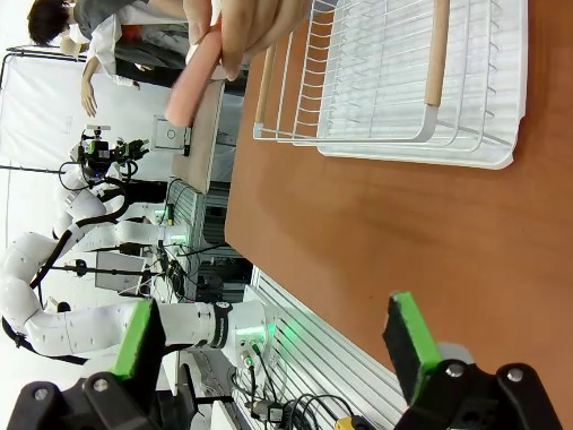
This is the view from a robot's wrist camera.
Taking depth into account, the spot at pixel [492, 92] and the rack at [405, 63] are 0.182 m apart.
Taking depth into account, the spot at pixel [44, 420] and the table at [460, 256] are 0.469 m apart.
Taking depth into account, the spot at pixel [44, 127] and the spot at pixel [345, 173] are 3.240 m apart.
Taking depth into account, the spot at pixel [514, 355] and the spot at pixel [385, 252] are 0.254 m apart.
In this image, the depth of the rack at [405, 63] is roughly 0.573 m.
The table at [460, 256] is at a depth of 0.463 m.
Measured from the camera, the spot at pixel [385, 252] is 0.588 m away.
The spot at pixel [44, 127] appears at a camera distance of 3.017 m.
